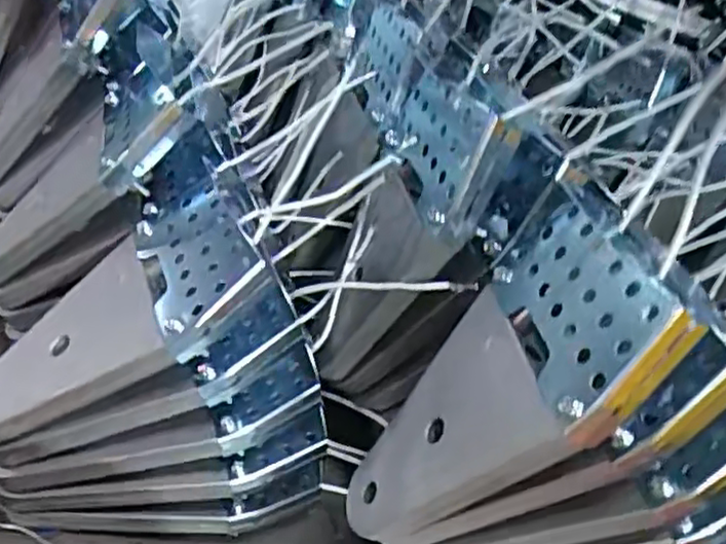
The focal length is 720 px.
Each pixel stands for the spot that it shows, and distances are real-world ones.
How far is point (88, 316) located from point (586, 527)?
193 mm

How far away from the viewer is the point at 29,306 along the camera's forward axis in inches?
13.01

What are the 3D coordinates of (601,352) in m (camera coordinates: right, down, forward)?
(0.064, 0.022, 0.198)

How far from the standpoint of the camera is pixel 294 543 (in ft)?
1.078

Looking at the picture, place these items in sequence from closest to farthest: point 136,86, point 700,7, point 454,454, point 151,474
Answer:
point 454,454 < point 151,474 < point 136,86 < point 700,7

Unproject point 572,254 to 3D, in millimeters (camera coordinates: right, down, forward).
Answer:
(62, -5, 220)

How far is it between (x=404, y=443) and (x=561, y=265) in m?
0.082

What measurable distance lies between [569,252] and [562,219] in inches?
0.58

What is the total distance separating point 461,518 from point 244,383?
9.2 centimetres

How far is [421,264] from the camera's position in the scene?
25.6cm

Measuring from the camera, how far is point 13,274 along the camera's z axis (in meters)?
0.328

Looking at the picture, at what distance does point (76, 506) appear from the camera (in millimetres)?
291

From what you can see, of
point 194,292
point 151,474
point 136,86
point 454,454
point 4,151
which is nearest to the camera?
point 454,454

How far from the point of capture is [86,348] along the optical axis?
0.266 m

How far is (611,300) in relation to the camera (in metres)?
0.201

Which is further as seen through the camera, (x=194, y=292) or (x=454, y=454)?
(x=194, y=292)

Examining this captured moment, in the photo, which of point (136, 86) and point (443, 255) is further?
point (136, 86)

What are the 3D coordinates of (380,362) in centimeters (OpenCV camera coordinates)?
(0.7, 3.7, 29.7)

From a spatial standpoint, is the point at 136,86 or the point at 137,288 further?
the point at 136,86

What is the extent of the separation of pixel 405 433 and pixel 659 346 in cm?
9.7

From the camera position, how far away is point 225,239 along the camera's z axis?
260 millimetres

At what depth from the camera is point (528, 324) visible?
23.3 centimetres

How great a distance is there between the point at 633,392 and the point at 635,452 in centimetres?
2.8
